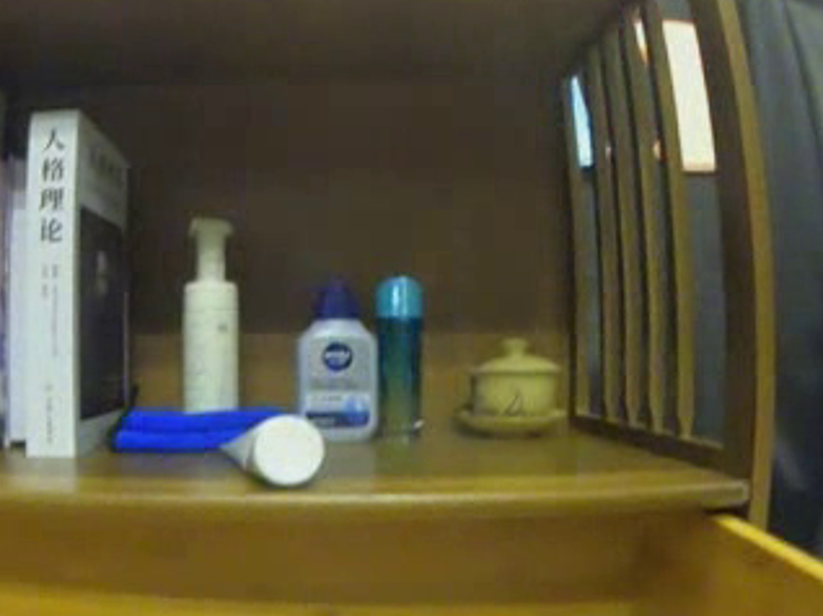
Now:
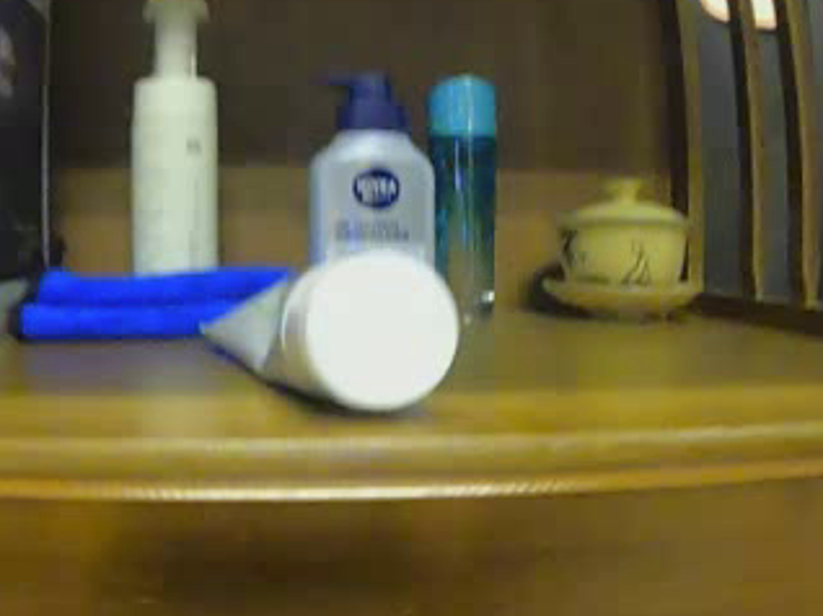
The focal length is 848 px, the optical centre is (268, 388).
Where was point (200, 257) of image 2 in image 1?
[226, 401]
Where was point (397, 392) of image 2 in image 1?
[298, 476]
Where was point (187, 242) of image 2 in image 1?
[218, 391]
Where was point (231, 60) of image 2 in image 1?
[251, 249]
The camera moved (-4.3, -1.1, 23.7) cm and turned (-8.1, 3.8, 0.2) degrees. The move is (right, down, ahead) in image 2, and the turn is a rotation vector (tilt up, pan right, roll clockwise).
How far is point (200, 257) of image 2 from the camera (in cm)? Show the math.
In image 1: (226, 401)
Lens distortion: too large to triangulate
Estimated depth ≈ 41.1 cm
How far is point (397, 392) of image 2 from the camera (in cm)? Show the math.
In image 1: (298, 476)
Lens distortion: too large to triangulate
Estimated depth ≈ 19.3 cm
